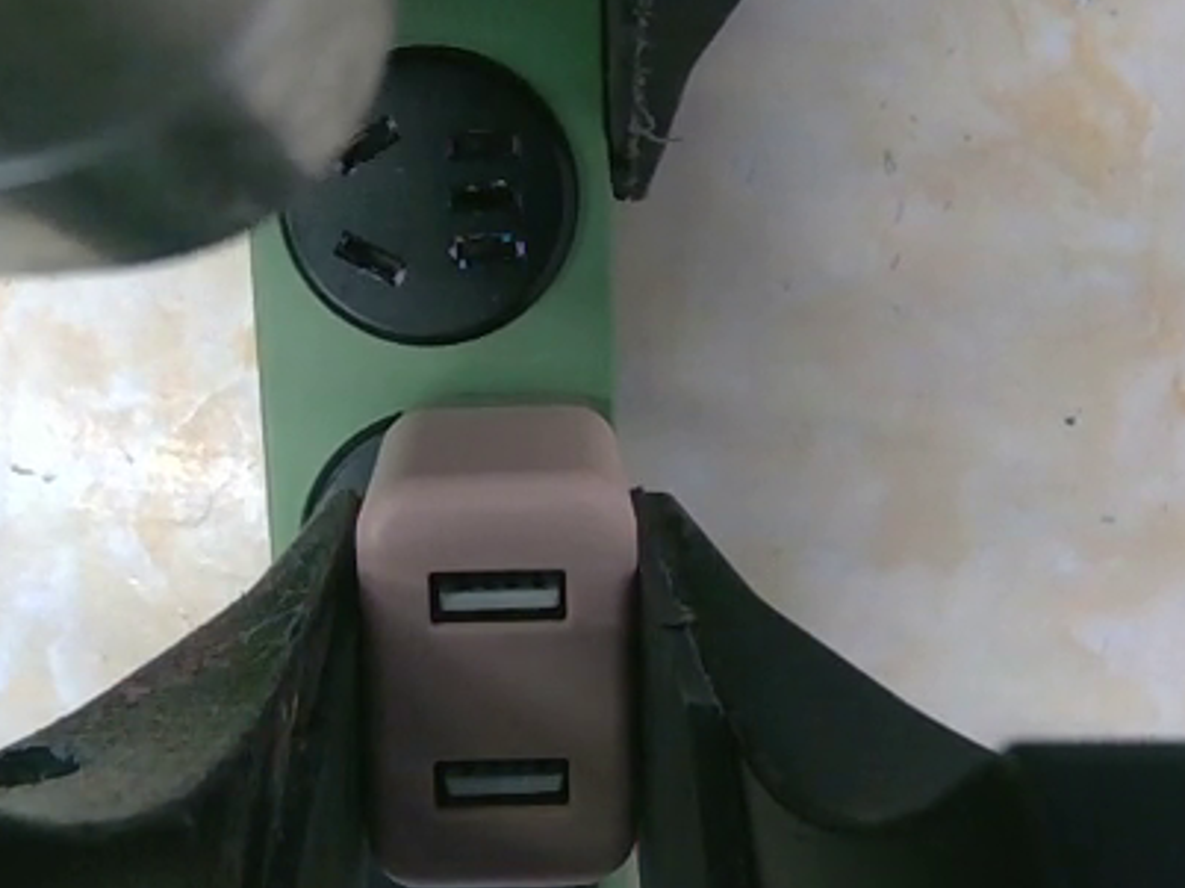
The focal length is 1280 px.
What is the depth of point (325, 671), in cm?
9.0
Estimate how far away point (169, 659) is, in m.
0.09
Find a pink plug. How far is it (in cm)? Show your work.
Position in the image: (496, 621)
Opposite edges: (496, 408), (496, 886)
Span in pixels = 886 − 408 = 478 px
True span ≈ 4.6 cm
Depth = focal length × true span / span in pixels = 1280 × 4.6 / 478 = 12.3 cm
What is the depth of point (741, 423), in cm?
19.2
